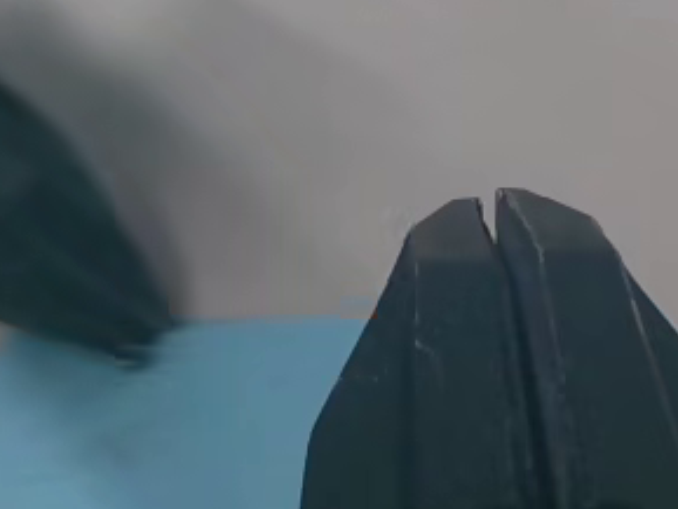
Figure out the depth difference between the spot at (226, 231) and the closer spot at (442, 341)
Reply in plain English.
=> The depth gap between the spot at (442, 341) and the farther spot at (226, 231) is 3.4 in.
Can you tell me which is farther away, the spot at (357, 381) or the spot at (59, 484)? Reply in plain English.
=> Ranking the spot at (357, 381) and the spot at (59, 484) by depth, the farther comes out as the spot at (59, 484).
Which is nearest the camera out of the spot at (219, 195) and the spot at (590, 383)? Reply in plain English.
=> Between the spot at (219, 195) and the spot at (590, 383), the one more in the foreground is the spot at (590, 383).
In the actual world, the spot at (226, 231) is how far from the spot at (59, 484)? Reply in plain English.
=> From the spot at (226, 231) to the spot at (59, 484) it is 1.8 in.
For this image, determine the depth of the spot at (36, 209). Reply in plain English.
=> The camera depth at the spot at (36, 209) is 5.7 in.
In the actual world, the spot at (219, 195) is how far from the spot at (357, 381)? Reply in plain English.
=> A straight line from the spot at (219, 195) to the spot at (357, 381) would be 3.7 in long.
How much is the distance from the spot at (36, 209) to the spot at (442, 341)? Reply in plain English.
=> The spot at (36, 209) and the spot at (442, 341) sit about 3.6 in from each other.
